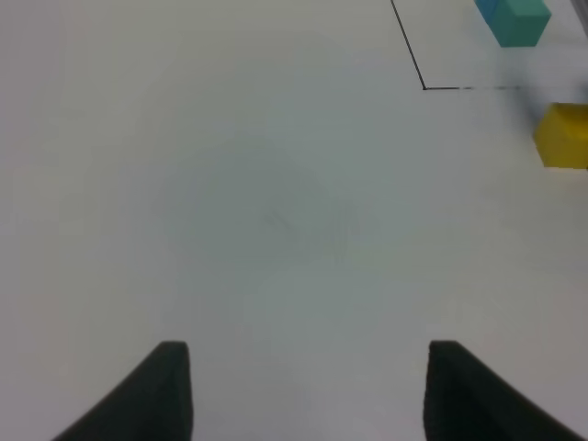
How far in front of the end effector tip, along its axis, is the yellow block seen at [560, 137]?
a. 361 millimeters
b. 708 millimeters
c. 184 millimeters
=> a.
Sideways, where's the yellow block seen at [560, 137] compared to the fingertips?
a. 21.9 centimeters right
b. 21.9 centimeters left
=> a.
